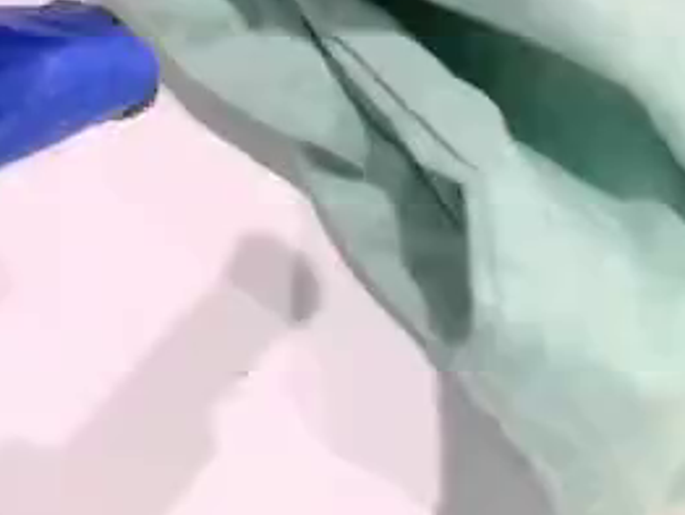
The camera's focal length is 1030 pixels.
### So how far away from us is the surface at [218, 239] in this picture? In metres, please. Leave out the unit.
0.14

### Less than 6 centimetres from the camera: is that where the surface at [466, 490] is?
No.

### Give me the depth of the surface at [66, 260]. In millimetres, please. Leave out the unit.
147

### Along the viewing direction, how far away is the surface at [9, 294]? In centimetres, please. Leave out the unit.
15

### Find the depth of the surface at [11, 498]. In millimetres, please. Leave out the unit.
138

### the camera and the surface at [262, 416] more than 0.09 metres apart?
Yes.

